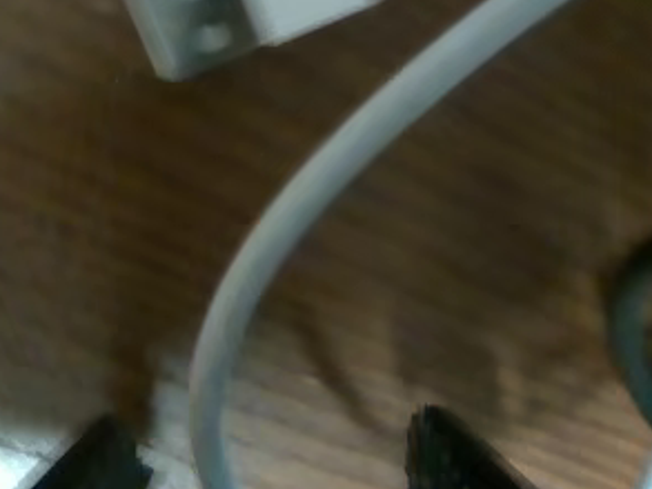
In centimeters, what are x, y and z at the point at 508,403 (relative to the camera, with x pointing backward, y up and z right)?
(-11.6, -2.4, 2.8)

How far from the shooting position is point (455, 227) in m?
0.10

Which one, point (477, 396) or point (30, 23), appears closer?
point (30, 23)

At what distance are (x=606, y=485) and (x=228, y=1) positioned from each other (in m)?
0.10

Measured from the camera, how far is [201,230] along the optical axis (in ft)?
0.30

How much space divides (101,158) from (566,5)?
0.209ft

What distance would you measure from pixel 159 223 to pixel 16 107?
2.2 centimetres

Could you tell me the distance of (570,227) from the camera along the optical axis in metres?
0.11

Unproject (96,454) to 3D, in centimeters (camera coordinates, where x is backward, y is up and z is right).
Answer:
(-7.9, -2.3, -2.5)

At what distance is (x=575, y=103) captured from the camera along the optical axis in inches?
4.00

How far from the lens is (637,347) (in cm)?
11.8

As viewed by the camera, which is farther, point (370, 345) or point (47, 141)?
point (370, 345)

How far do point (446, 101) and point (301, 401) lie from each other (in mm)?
47

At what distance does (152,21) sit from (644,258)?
0.08 metres

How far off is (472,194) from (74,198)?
0.05m

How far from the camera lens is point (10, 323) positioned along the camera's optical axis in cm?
8.9

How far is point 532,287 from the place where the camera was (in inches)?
4.33

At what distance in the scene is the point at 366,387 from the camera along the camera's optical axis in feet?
0.35

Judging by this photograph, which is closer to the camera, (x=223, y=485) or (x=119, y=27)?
(x=119, y=27)

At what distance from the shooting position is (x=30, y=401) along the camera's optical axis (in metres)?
0.09

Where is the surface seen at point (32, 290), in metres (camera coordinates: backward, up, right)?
(-0.088, -0.006, -0.037)
